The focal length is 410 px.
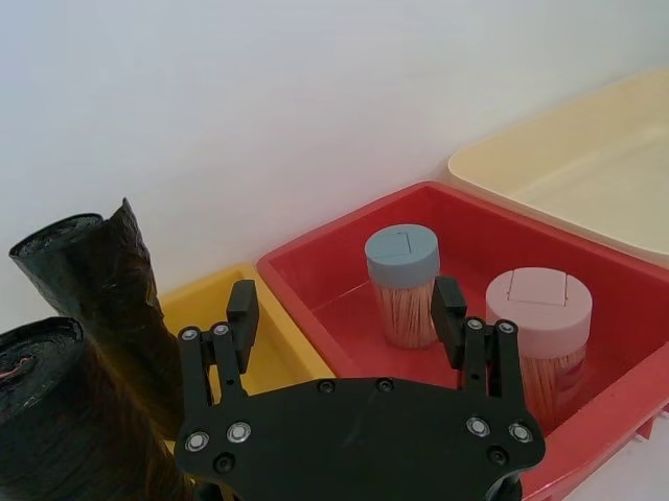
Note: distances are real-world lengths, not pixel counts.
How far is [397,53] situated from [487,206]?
153 millimetres

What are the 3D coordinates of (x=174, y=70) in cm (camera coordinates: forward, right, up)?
(27.4, -10.7, 12.2)

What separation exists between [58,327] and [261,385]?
194 millimetres

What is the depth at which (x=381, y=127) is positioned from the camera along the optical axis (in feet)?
1.213

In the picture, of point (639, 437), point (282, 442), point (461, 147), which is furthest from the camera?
point (461, 147)

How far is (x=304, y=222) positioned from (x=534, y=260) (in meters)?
0.187

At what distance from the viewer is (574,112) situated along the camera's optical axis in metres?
0.463

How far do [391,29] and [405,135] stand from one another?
0.090 metres

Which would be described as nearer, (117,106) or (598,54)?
(117,106)

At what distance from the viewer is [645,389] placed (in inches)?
6.99

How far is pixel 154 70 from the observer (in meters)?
0.268

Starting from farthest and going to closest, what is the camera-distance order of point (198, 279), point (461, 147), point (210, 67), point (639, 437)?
point (461, 147) → point (198, 279) → point (210, 67) → point (639, 437)

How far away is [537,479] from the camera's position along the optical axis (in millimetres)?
156

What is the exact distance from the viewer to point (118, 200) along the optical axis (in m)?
0.288

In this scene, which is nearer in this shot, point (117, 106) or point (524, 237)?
point (117, 106)

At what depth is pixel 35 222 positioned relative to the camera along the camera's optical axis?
0.271 meters

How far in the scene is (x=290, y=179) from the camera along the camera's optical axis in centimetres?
33.8

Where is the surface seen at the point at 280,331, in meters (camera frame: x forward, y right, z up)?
(0.263, -0.034, -0.051)

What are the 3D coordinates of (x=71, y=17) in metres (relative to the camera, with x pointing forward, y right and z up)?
(0.240, -0.154, 0.139)

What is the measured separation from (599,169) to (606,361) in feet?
0.978

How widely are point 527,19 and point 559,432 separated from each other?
15.63 inches

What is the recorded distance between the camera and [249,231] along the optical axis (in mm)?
339
